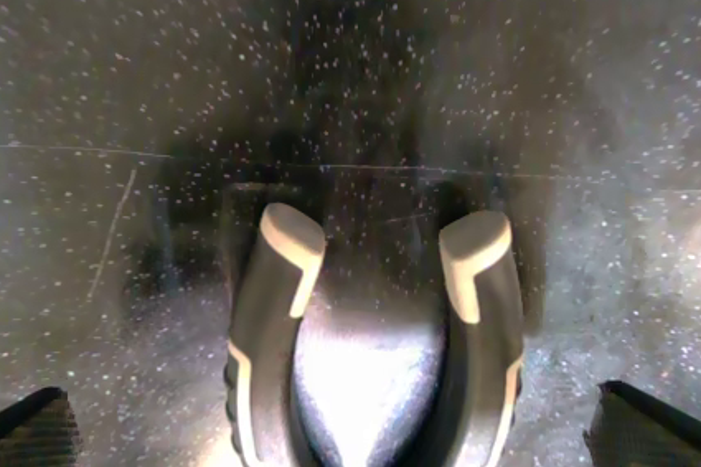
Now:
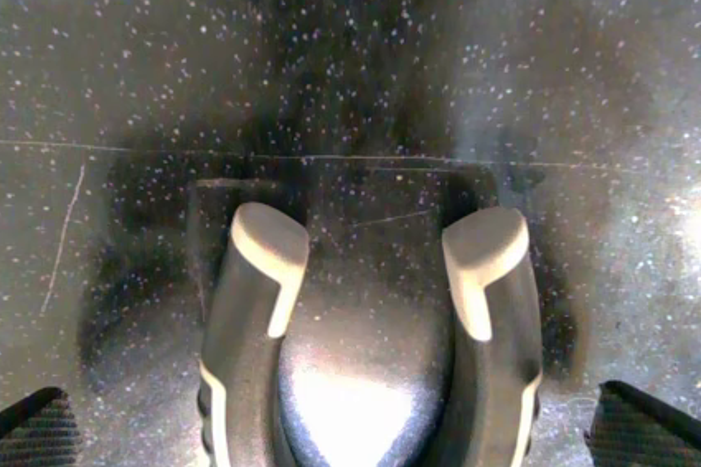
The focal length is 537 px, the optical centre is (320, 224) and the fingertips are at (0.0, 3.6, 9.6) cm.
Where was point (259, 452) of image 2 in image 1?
[278, 423]
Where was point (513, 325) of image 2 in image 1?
[499, 313]
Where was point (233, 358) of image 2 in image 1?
[257, 339]
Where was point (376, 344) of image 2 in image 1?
[380, 330]
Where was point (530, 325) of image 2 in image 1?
[513, 314]
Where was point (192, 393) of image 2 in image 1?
[216, 374]
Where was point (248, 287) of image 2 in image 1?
[273, 274]
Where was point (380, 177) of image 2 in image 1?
[386, 184]
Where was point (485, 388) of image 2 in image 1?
[474, 368]
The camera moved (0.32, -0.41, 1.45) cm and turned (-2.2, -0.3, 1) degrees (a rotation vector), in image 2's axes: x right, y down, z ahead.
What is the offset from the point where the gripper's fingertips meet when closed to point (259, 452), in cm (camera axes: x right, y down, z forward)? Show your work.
Match in image 1: (278, 423)
Lens distortion: small
With the camera's turn undone = (278, 423) rotated by (2.2, 0.3, -1) degrees = (285, 400)
Parallax in y = 400 − 452 = -52 px
Pixels from centre = 400 − 224 = 176 px
Depth = (focal length × move down − pixels from centre × move ahead) ÷ parallax = (537 × (-0.41) − 176 × 1.45) ÷ (-52) = (-220.17 − 255.2) ÷ (-52) = -475.37 ÷ (-52) = 9.1 cm
Right of the camera = (x − centre x) × depth ÷ focal length = (259 − 320) × 9.1 ÷ 537 = -1.0 cm
Down from the camera = (y − centre y) × depth ÷ focal length = (452 − 224) × 9.1 ÷ 537 = 3.9 cm
Offset = (right, down, depth) − fingertips = (-1.0, 3.9, 9.1) − (0.0, 3.6, 9.6) = (-1.0, 0.3, -0.5) cm
Would the fingertips close on that exact spot? yes
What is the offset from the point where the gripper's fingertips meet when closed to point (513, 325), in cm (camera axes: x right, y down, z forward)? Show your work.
Match in image 1: (499, 313)
Lens distortion: small
With the camera's turn undone = (499, 313) rotated by (2.2, 0.3, -1) degrees = (502, 289)
Parallax in y = 289 − 325 = -36 px
Pixels from centre = 289 − 224 = 65 px
Depth = (focal length × move down − pixels from centre × move ahead) ÷ parallax = (537 × (-0.41) − 65 × 1.45) ÷ (-36) = (-220.17 − 94.25) ÷ (-36) = -314.42 ÷ (-36) = 8.7 cm
Right of the camera = (x − centre x) × depth ÷ focal length = (513 − 320) × 8.7 ÷ 537 = 3.1 cm
Down from the camera = (y − centre y) × depth ÷ focal length = (325 − 224) × 8.7 ÷ 537 = 1.6 cm
Offset = (right, down, depth) − fingertips = (3.1, 1.6, 8.7) − (0.0, 3.6, 9.6) = (3.1, -2.0, -0.9) cm
Would the fingertips close on that exact spot? no
